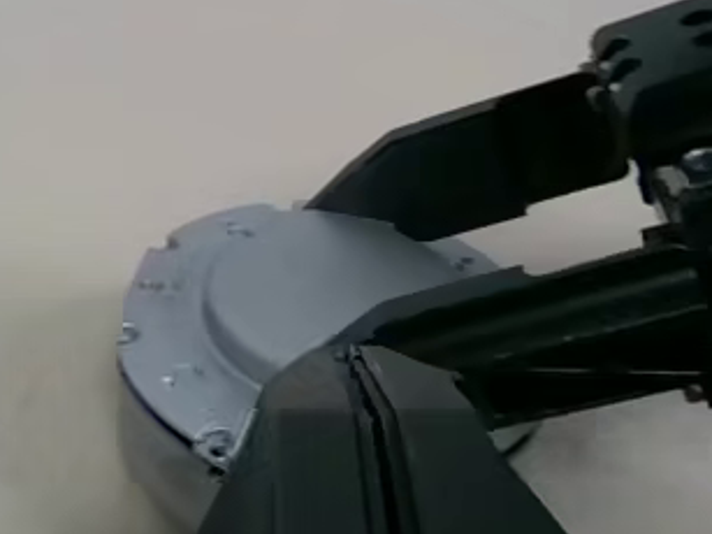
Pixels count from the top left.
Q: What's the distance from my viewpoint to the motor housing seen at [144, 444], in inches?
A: Estimated at 6.8in.
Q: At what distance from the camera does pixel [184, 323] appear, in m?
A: 0.182m, roughly.
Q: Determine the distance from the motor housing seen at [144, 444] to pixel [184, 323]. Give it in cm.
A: 2.5cm
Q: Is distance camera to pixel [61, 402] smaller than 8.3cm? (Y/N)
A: N
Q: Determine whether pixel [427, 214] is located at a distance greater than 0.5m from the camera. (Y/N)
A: N
